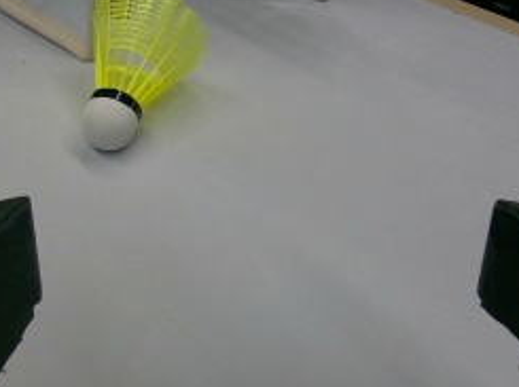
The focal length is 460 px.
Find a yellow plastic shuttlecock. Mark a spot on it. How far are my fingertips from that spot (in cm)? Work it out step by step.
Where the fingertips would meet: pixel (256, 212), depth ≈ 11.2 cm
Yellow plastic shuttlecock: pixel (147, 26), depth ≈ 22.9 cm
Ahead = object depth - fingertip depth = 22.9 - 11.2 = 11.7 cm
Right of the fingertips ≈ -4.5 cm
Down from the fingertips ≈ -8.6 cm
Total distance = √(ahead² + right² + down²) = √(11.7² + (-4.5)² + (-8.6)²) = 15.2 cm
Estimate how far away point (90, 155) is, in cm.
22.6
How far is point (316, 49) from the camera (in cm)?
32.6
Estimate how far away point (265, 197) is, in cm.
21.6
